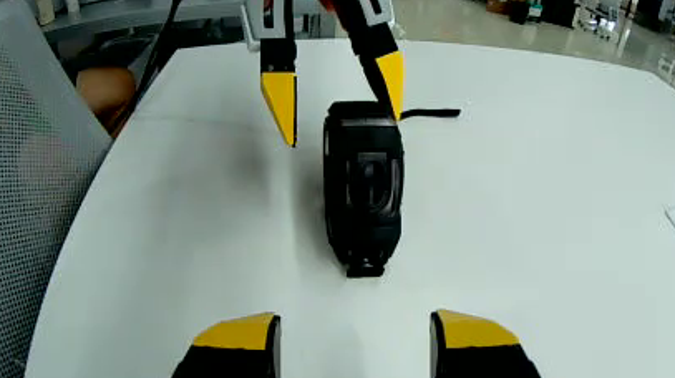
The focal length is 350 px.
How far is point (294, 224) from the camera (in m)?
0.242
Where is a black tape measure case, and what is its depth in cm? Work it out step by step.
Location: (362, 136)
Opposite edges: (364, 101), (364, 276)
Size in the image = 276 - 101 = 175 px
Actual size ≈ 10.7 cm
Depth = focal length × actual size / size in the image = 350 × 10.7 / 175 = 21.4 cm
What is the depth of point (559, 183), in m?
0.303
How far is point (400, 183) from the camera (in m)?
0.201
